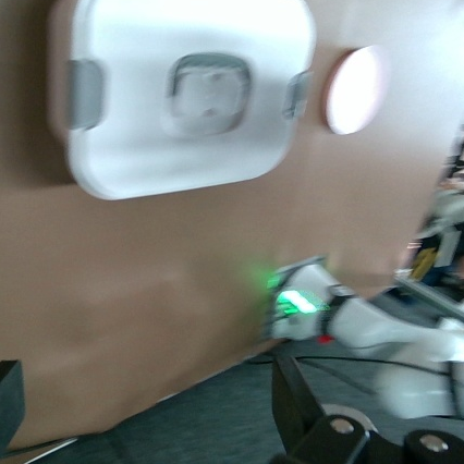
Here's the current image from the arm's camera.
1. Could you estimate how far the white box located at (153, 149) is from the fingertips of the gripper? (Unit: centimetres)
34.5 centimetres.
